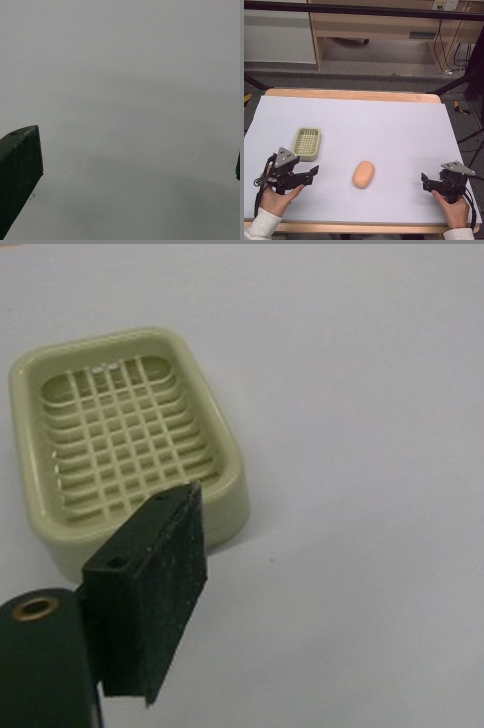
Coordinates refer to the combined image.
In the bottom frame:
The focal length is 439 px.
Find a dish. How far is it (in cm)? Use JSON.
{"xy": [121, 442], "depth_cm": 21.3}
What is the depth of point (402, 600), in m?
0.187
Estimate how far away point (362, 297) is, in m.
0.324
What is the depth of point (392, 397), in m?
0.262
